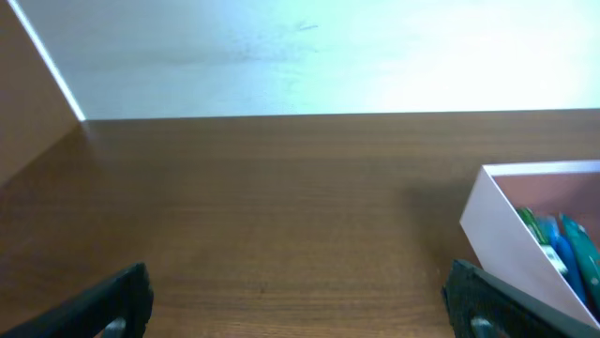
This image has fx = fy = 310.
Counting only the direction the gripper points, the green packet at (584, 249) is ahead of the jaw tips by 19 centimetres.
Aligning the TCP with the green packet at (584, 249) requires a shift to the right.
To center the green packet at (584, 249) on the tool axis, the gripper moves 31 centimetres right and 15 centimetres down.
